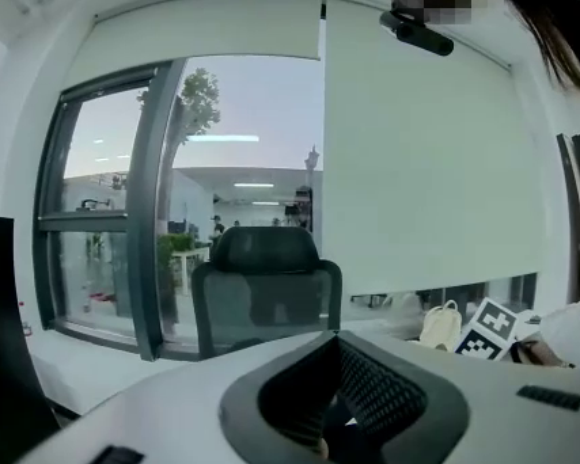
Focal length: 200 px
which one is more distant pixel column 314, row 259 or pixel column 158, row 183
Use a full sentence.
Seen from the camera, of pixel column 314, row 259 and pixel column 158, row 183 the further one is pixel column 158, row 183.
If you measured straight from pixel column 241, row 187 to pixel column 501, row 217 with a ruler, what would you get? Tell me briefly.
Straight-line distance, pixel column 241, row 187 to pixel column 501, row 217: 148.6cm.
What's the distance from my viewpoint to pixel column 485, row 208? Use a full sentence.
In camera coordinates, pixel column 485, row 208 has a depth of 82.3cm.
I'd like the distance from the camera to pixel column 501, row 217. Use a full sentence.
Along the camera's viewing axis, pixel column 501, row 217 is 81.7cm out.
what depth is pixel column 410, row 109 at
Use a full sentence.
Along the camera's viewing axis, pixel column 410, row 109 is 85.3cm out.
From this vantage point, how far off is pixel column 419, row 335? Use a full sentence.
The camera sees pixel column 419, row 335 at a depth of 92.1cm.
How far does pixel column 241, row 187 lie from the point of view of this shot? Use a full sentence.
Relative to the camera, pixel column 241, row 187 sits at a depth of 97.6cm.
